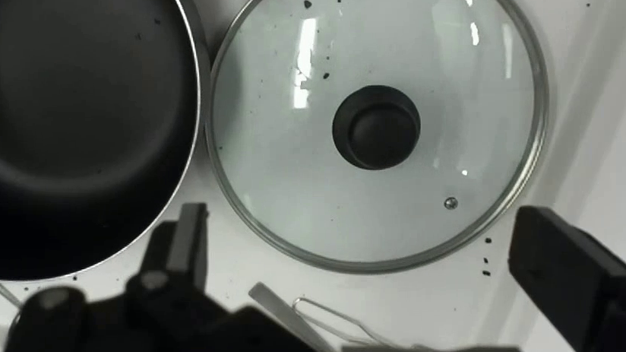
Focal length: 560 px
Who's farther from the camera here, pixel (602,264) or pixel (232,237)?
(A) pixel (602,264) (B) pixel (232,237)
(B)

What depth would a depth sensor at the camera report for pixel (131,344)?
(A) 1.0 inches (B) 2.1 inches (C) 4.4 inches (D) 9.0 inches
(C)

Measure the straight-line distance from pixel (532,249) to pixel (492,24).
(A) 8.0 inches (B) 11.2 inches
(B)

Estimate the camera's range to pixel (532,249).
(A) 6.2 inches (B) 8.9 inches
(A)

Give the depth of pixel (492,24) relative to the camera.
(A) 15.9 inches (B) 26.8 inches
(A)

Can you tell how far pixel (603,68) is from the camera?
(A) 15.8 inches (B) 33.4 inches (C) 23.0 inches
(A)

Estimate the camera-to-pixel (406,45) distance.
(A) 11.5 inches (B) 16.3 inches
(B)

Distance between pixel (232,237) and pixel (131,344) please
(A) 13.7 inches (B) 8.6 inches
(A)

